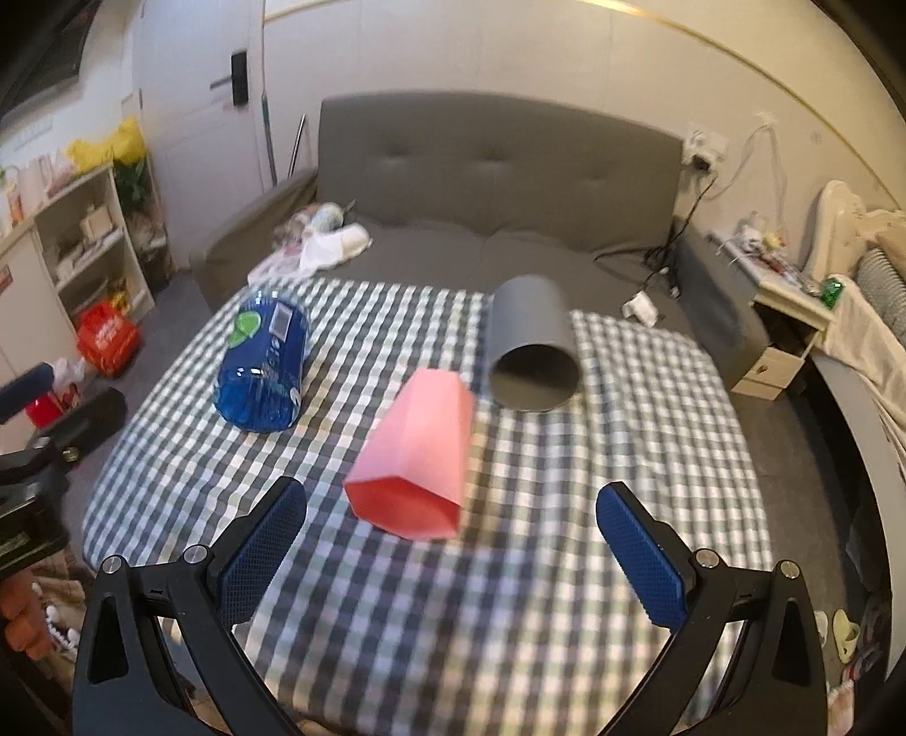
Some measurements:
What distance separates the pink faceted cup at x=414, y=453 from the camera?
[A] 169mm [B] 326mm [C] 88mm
[A] 169mm
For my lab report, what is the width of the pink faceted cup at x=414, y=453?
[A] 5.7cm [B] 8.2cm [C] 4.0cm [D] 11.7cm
[A] 5.7cm
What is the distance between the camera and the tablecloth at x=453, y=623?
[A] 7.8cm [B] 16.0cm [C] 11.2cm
[B] 16.0cm
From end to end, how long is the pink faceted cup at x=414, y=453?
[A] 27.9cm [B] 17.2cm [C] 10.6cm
[C] 10.6cm
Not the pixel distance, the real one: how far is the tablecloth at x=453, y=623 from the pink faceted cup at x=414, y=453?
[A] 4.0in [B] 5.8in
[A] 4.0in
